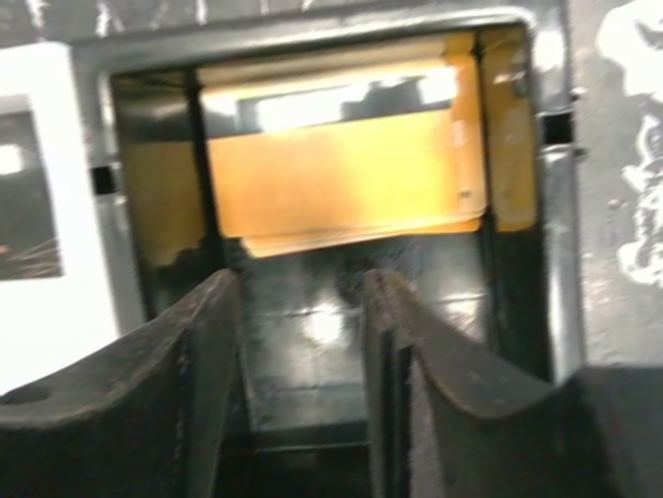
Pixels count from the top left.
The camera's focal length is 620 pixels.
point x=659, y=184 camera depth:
218 mm
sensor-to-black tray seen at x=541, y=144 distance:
146 mm
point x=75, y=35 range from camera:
222 mm
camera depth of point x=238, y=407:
239 mm
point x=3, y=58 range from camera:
151 mm
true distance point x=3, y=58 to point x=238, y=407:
147 mm
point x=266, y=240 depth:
221 mm
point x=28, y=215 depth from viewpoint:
228 mm
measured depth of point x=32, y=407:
66 mm
